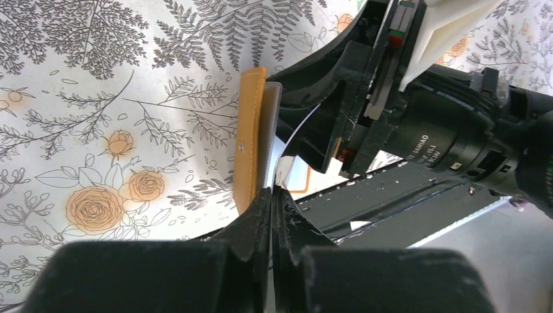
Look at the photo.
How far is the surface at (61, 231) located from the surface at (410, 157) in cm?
25.4
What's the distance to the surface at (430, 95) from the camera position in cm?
14.2
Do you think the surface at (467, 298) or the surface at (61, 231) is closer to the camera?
surface at (467, 298)
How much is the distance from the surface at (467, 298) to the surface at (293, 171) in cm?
24.5
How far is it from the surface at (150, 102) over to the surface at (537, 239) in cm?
66.3
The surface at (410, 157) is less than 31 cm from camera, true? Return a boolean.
true
